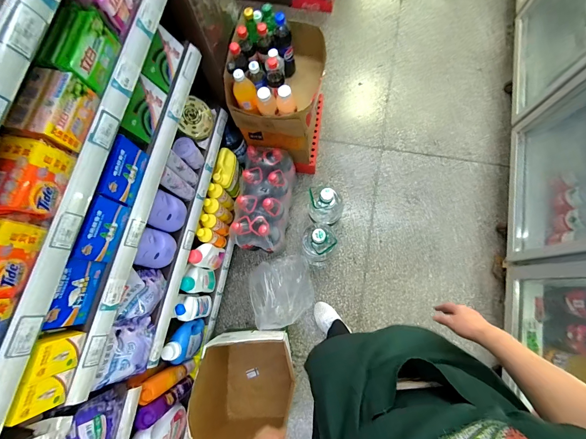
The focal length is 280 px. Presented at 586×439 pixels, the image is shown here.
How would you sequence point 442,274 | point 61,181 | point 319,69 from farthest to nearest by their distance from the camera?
1. point 442,274
2. point 319,69
3. point 61,181

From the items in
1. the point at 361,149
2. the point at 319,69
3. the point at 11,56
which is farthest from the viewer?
the point at 361,149

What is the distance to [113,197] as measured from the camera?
1.998ft

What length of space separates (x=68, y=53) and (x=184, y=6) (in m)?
0.337

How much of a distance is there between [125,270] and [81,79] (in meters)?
0.392

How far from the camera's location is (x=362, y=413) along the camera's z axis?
0.444 meters

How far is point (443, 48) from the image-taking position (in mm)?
1583

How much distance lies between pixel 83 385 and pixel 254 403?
881mm

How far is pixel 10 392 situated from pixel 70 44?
0.571m

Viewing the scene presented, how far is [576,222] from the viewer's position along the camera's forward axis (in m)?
1.022

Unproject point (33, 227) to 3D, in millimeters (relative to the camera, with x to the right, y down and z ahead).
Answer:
(-409, 14, 463)

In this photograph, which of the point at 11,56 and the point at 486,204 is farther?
the point at 486,204

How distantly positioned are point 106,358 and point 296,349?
76.6cm

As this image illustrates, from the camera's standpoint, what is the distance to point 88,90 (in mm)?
509

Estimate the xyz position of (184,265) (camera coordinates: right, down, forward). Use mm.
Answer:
(-358, 152, 948)

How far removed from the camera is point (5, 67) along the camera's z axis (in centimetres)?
37.3

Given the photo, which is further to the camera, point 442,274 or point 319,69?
point 442,274

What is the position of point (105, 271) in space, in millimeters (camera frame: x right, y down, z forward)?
(-412, 114, 637)

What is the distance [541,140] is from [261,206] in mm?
1191

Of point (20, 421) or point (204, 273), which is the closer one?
point (20, 421)

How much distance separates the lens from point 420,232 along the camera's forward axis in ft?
4.418

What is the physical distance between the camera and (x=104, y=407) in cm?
72.6

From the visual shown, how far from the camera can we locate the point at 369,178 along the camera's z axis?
141.9cm
